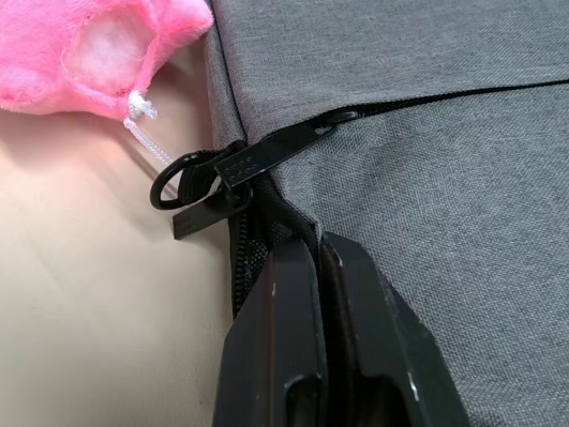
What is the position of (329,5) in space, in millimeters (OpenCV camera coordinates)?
(14, -67, 135)

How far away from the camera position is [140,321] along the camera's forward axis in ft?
0.37

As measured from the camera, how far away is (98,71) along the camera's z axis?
0.403 ft

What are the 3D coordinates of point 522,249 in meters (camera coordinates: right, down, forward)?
(0.053, 0.008, 0.096)

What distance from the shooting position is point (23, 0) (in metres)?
0.11

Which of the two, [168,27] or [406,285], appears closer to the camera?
[406,285]

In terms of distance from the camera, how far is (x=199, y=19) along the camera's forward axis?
0.12 m

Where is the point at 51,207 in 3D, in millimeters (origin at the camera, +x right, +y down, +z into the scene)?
(-72, -2, 129)

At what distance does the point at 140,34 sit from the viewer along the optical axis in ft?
0.40

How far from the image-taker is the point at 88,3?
0.362ft

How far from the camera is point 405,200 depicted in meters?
0.10

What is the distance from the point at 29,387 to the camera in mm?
99

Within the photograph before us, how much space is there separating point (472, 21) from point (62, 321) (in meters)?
0.15

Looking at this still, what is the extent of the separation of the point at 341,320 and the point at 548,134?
8.6cm

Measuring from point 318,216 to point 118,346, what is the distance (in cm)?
6.1

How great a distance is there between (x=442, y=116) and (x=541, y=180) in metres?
0.03

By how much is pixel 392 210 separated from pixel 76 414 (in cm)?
8.7

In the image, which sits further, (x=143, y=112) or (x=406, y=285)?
(x=143, y=112)

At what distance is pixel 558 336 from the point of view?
0.284 feet

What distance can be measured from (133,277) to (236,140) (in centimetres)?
4.8
